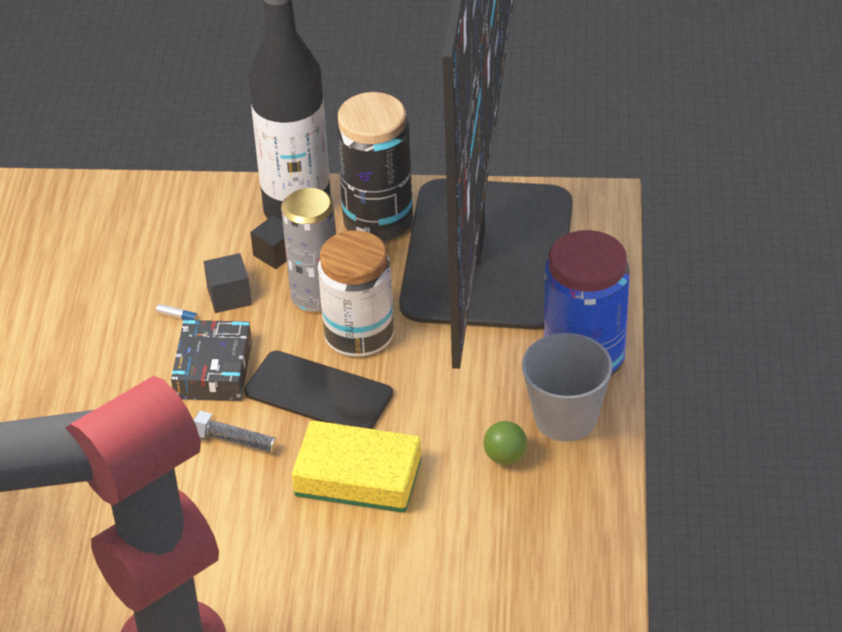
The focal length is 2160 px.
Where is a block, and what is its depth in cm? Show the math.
Position in the image: (269, 242)
Edges: (265, 220), (270, 265)
Size in the image = √((270 − 265)² + (265 − 220)²) = 45 px
Physical size ≈ 4.8 cm
Depth = focal length × physical size ÷ size in the image = 2160 × 4.8 ÷ 45 = 230.4 cm
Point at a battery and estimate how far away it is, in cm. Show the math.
Position in the image: (176, 312)
Edges: (157, 308), (197, 318)
Size in the image = √((197 − 157)² + (318 − 308)²) = 41 px
Physical size ≈ 4.5 cm
Depth = focal length × physical size ÷ size in the image = 2160 × 4.5 ÷ 41 = 237.1 cm
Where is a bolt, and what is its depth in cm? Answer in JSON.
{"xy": [232, 432], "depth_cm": 212.3}
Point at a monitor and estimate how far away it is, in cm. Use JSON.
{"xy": [508, 205], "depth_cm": 235.8}
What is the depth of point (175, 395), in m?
1.73
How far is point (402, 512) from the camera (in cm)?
206.7
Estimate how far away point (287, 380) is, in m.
2.18
